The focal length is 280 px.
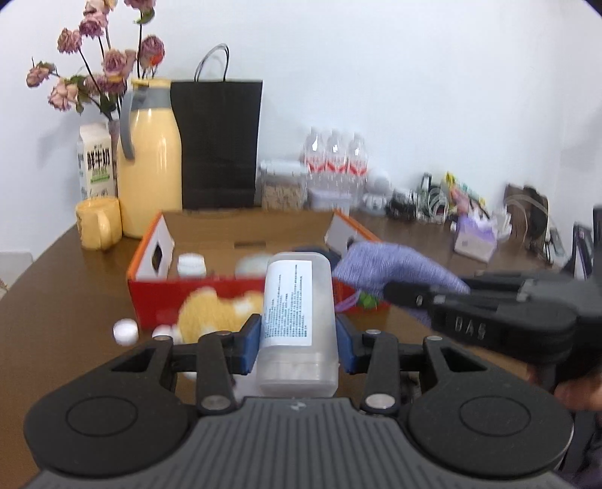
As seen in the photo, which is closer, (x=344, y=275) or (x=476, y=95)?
(x=344, y=275)

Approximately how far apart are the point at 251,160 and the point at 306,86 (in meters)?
0.28

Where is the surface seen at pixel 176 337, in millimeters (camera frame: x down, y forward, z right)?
(79, 230, -111)

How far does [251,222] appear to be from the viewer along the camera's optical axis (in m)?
0.50

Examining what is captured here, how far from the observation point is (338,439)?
48 millimetres

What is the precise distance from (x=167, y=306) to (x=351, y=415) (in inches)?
10.34

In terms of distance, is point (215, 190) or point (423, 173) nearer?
point (215, 190)

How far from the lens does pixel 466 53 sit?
0.69 m

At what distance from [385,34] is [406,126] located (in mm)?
312

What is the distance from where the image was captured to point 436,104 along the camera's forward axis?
0.77m

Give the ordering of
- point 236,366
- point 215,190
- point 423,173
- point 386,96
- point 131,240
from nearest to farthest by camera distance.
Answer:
1. point 236,366
2. point 131,240
3. point 215,190
4. point 386,96
5. point 423,173

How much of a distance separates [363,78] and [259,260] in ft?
2.20

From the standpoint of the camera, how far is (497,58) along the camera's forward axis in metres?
0.71

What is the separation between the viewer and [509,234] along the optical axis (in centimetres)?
82.9

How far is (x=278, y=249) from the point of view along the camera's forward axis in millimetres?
510

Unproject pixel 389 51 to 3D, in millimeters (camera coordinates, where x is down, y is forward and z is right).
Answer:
(-608, 665, 277)

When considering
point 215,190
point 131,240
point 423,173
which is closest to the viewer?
point 131,240

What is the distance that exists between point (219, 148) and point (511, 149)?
1178 mm

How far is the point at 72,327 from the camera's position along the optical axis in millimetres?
252

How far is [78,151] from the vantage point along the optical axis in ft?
1.52

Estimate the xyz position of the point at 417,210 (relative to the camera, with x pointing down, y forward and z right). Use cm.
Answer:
(-13.0, 83.3, 37.6)

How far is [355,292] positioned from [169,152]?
16.45 inches

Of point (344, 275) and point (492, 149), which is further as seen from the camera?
point (492, 149)
